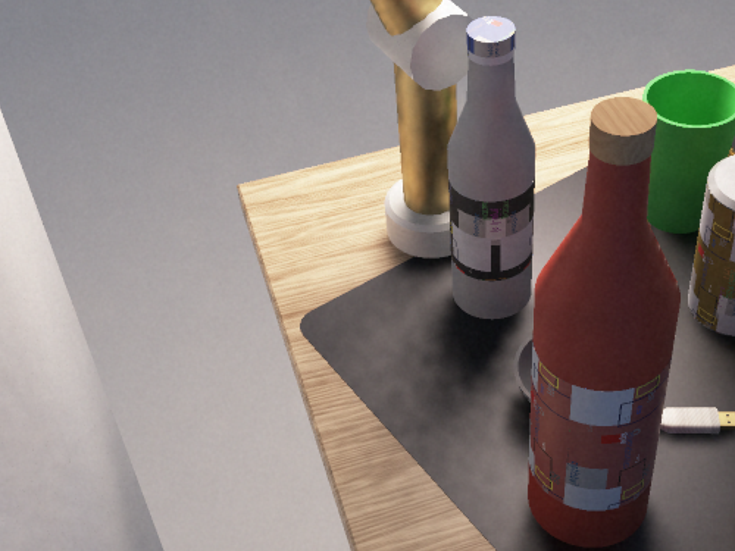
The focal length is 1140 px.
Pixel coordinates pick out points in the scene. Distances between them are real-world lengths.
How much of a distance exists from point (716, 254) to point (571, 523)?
0.217m

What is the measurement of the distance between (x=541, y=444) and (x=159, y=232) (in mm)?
1560

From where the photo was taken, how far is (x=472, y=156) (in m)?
0.760

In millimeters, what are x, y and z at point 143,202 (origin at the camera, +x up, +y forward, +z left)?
(142, 2209, 433)

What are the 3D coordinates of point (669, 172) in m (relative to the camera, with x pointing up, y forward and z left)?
(0.077, 0.863, -0.227)

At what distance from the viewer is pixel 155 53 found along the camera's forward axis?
2.587m

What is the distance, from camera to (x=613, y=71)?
2395 mm

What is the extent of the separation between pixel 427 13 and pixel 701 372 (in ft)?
1.028

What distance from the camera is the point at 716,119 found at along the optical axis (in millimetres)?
882

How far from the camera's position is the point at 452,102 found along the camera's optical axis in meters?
0.832

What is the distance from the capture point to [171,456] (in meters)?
1.758

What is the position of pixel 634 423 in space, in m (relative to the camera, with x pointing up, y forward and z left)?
(-0.082, 0.630, -0.147)

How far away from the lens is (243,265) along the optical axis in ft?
6.749

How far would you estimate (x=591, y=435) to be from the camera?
0.634 meters

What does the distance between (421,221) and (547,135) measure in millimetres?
187

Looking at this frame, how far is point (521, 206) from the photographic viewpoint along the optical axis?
788 millimetres
